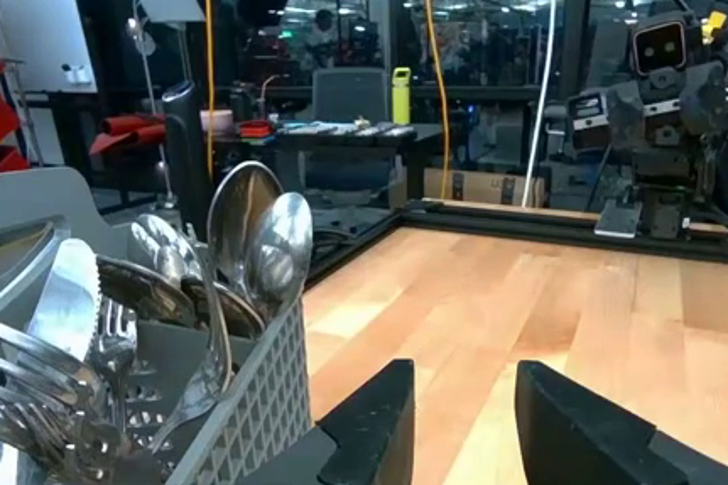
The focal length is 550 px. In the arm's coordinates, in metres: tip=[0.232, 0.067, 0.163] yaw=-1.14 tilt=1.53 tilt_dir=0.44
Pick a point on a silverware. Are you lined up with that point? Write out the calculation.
Silverware: at (134, 284)
Spot straight below the gripper: below the picture
Gap right in the picture ≈ -0.120 m
Gap up in the picture ≈ 0.111 m
Picture right, in the arm's axes = (cos(yaw), sin(yaw)) = (cos(-1.14), sin(-1.14)) = (0.418, -0.909)
Picture up, in the arm's axes = (-sin(yaw), cos(yaw)) = (0.909, 0.418)
Move = gap right * picture right + gap up * picture up = -0.120 * (0.418, -0.909) + 0.111 * (0.909, 0.418) = (0.051, 0.155) m
New position = tip + move = (0.232, 0.067) + (0.051, 0.155) = (0.283, 0.222) m
Length of the move = sqrt(0.051^2 + 0.155^2) = 0.163 m
Lined up (within 0.02 m)? 0.163 >= 0.02, so no
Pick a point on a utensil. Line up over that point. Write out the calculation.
Utensil: at (281, 242)
Spot straight below the gripper: below the picture
Gap right in the picture ≈ -0.064 m
Gap up in the picture ≈ 0.137 m
Picture right, in the arm's axes = (cos(yaw), sin(yaw)) = (cos(-1.14), sin(-1.14)) = (0.418, -0.909)
Picture up, in the arm's axes = (-sin(yaw), cos(yaw)) = (0.909, 0.418)
Move = gap right * picture right + gap up * picture up = -0.064 * (0.418, -0.909) + 0.137 * (0.909, 0.418) = (0.098, 0.115) m
New position = tip + move = (0.232, 0.067) + (0.098, 0.115) = (0.330, 0.182) m
Length of the move = sqrt(0.098^2 + 0.115^2) = 0.151 m
Lined up before the move (within 0.02 m)? 0.151 >= 0.02, so no
